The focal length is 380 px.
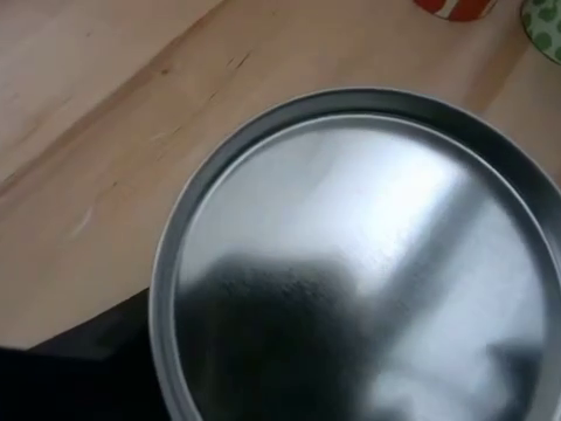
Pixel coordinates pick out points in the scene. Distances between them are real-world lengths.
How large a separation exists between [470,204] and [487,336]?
25 mm

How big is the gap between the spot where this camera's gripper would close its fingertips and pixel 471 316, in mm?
46

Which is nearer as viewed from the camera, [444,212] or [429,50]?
[444,212]

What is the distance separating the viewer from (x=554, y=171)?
0.179m

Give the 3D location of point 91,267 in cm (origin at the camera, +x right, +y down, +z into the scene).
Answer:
(-6.7, 2.0, 13.8)

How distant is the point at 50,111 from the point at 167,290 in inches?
4.90

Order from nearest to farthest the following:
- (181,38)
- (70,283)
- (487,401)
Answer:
(487,401), (70,283), (181,38)

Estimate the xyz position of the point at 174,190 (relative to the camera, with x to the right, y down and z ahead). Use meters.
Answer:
(-0.041, -0.008, 0.150)

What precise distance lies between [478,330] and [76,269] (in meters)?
0.130

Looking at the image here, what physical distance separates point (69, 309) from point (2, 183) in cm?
5.4

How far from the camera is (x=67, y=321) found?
0.132 metres

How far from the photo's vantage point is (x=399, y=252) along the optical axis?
0.235 ft

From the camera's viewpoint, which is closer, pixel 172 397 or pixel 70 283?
pixel 172 397

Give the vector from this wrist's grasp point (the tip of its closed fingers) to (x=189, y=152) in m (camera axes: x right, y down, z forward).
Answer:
(-0.053, -0.044, 0.048)

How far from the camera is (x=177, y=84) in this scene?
165mm

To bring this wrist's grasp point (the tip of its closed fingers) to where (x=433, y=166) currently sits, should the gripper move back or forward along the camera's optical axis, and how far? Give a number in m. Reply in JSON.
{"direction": "back", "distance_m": 0.033}

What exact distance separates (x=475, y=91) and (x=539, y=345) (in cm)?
15.6

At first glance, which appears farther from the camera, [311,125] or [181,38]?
[181,38]

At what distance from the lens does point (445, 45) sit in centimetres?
19.4

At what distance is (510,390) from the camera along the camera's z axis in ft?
0.212

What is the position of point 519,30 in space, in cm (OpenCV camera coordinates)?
(13.5, -10.1, 20.5)

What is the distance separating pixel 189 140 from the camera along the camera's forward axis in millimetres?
158

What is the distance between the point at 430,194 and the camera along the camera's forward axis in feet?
0.245

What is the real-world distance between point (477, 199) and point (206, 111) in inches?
4.76

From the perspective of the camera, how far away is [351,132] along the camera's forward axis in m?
0.077

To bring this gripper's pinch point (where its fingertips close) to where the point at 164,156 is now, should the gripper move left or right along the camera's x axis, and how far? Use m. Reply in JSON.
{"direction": "left", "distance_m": 0.063}

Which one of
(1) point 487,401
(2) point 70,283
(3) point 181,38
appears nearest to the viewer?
(1) point 487,401
